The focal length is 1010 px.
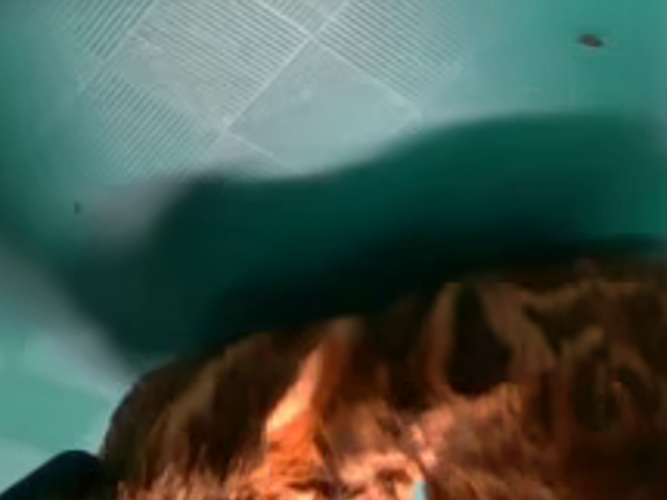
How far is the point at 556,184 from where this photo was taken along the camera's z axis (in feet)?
0.332

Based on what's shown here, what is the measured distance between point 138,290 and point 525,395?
1.59 inches

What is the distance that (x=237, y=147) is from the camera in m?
0.094

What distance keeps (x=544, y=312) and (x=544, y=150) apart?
16 mm

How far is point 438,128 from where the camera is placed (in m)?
0.095

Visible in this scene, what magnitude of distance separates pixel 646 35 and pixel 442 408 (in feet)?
0.130

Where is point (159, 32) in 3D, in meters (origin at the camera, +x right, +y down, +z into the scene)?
(-0.014, -0.018, 0.085)

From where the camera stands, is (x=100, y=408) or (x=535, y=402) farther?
(x=100, y=408)

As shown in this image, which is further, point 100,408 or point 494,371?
point 100,408

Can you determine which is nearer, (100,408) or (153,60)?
(153,60)

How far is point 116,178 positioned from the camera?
0.313 feet

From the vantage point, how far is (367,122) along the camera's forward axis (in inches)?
3.68

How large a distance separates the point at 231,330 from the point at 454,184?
1.17 inches

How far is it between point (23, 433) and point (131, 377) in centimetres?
1.5

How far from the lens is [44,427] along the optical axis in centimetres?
11.9

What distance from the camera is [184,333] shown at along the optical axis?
0.363ft

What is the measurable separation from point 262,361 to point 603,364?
0.112ft

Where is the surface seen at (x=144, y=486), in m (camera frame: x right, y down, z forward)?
(-0.018, 0.023, 0.104)

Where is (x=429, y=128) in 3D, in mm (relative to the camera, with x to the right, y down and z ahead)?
(9, -11, 95)

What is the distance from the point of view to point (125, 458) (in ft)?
0.348

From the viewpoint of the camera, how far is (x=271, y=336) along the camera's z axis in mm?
107
